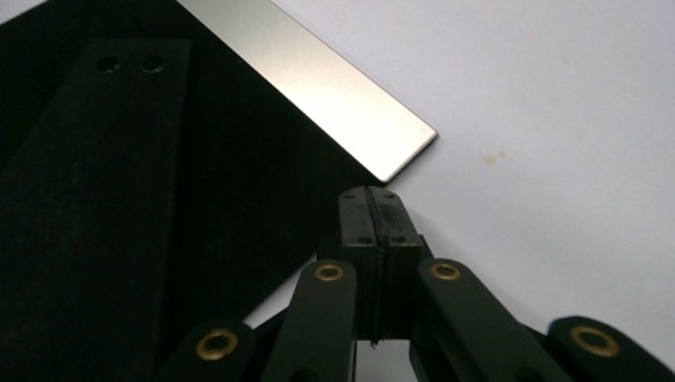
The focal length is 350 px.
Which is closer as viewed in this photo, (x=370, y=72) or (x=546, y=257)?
(x=546, y=257)

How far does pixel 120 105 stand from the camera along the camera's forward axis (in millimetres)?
108

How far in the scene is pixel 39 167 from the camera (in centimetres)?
9.5

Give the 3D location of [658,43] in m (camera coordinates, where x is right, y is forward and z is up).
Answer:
(0.138, 0.148, 0.063)

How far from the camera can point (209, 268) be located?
8.9 cm

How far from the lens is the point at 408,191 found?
0.392 ft

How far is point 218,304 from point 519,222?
0.098 meters

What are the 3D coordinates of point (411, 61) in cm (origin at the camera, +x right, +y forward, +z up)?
(3.1, 14.1, 5.3)

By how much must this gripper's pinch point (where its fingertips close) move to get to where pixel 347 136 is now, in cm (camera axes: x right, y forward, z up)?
(-0.5, 1.3, 2.6)

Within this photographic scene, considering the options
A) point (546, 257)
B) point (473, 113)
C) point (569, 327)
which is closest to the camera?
point (569, 327)

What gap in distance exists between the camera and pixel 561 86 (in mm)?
138

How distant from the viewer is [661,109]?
0.135m

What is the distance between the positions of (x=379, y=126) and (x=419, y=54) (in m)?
0.040

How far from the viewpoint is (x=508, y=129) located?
130mm

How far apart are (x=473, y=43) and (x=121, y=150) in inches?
5.44

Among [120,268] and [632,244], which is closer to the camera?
[120,268]

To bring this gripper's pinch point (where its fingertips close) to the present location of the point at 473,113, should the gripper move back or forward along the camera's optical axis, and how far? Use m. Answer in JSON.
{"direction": "forward", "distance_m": 0.020}

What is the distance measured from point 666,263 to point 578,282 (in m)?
0.031

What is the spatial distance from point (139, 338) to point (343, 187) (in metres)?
0.062

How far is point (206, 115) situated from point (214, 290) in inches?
2.20

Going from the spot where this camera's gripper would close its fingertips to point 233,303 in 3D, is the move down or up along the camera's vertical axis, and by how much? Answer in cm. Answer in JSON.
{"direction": "down", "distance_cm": 2.1}

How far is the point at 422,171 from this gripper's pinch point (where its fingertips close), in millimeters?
27

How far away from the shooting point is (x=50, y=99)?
113mm

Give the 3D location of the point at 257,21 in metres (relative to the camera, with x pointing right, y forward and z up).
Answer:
(-0.034, 0.146, 0.072)

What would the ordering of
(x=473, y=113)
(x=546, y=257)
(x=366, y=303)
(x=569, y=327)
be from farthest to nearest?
(x=473, y=113), (x=546, y=257), (x=366, y=303), (x=569, y=327)

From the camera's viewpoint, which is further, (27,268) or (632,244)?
(632,244)

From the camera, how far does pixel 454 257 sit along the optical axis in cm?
11.1
